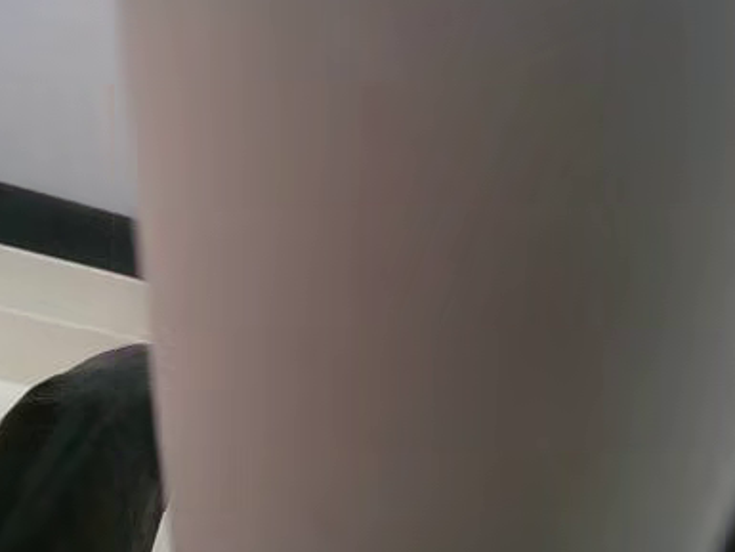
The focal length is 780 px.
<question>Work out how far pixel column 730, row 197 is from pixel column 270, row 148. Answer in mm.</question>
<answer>It comes to 29 mm.</answer>
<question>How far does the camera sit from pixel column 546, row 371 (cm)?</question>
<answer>About 4.6 cm from the camera.</answer>
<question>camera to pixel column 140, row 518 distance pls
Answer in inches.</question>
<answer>Looks like 2.9 in.</answer>
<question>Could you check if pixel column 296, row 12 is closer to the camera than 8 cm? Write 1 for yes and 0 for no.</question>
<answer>1</answer>
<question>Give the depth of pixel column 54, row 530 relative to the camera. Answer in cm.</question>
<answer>The camera is 6.2 cm from pixel column 54, row 530.</answer>
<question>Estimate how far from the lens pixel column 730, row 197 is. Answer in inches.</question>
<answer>Close to 1.9 in.</answer>
